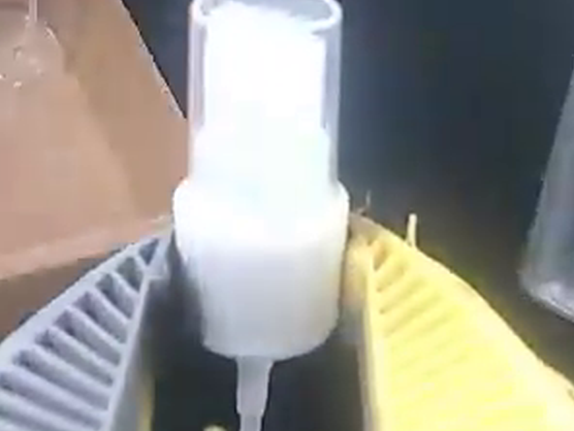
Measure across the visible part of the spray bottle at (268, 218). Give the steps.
Physical size ≈ 2.4 cm
Edge pixels: (175, 218), (346, 218)
Size in the image = 346 - 175 = 171 px
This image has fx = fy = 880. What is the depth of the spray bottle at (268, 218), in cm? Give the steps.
Depth = focal length × physical size / size in the image = 880 × 2.4 / 171 = 12.4 cm
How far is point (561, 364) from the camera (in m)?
0.35
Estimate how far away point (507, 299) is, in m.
0.37
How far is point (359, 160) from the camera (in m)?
0.39
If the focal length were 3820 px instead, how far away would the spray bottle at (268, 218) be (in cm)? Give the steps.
Depth = focal length × physical size / size in the image = 3820 × 2.4 / 171 = 53.6 cm
